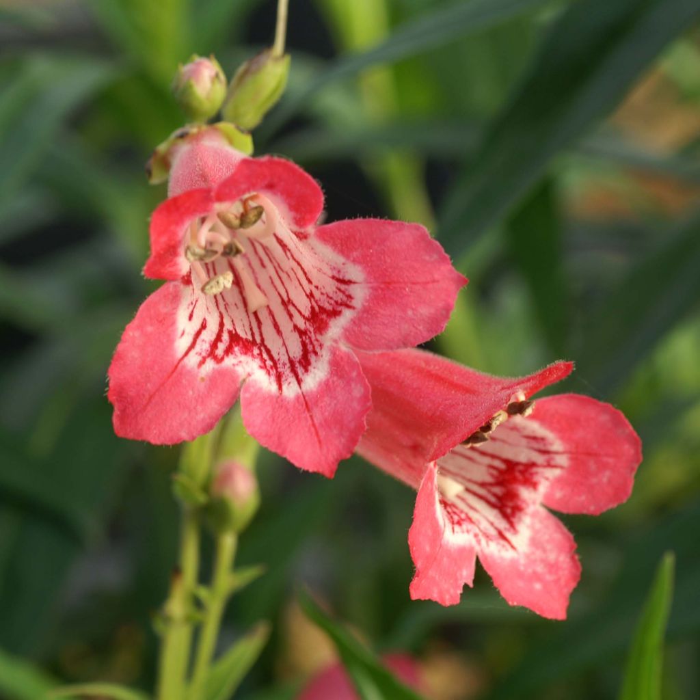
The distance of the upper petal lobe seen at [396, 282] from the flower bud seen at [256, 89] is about 28 mm.
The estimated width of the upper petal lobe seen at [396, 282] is 13 mm.
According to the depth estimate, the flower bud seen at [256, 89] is 142 mm from the camera.
